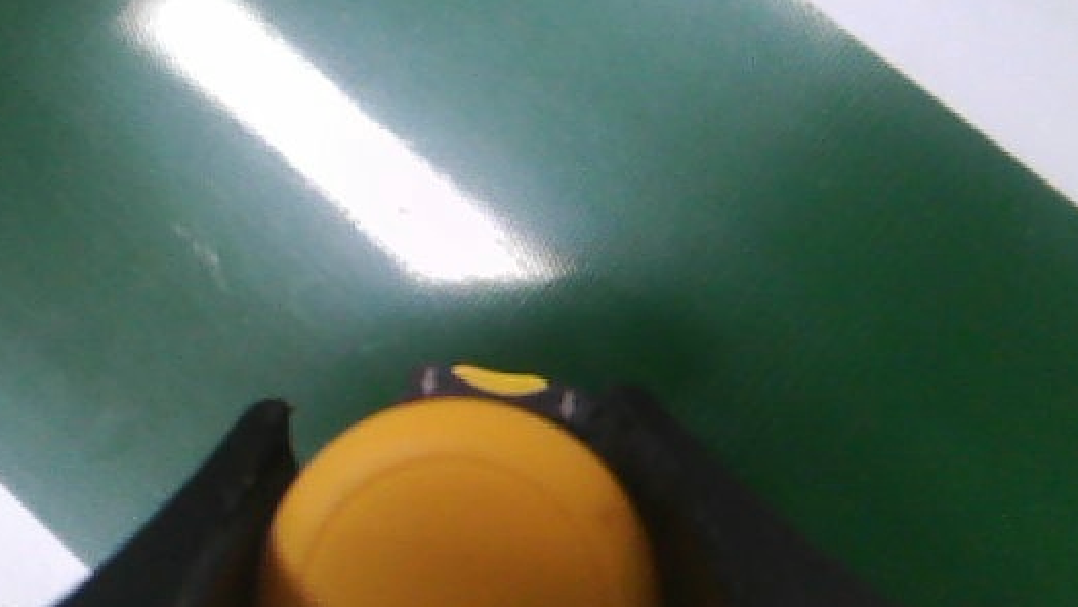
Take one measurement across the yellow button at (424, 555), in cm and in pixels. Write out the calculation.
Real size ≈ 3.4 cm
Edges: (267, 555), (648, 555)
Size in the image = 648 - 267 = 381 px
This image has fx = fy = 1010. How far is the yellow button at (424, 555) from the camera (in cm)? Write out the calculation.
Depth = focal length * real size / size in the image = 1010 * 3.4 / 381 = 9.0 cm
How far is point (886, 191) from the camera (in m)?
0.168
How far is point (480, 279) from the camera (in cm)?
17.2
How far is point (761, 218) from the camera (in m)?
0.169
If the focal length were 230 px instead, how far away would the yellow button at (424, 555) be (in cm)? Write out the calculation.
Depth = focal length * real size / size in the image = 230 * 3.4 / 381 = 2.1 cm
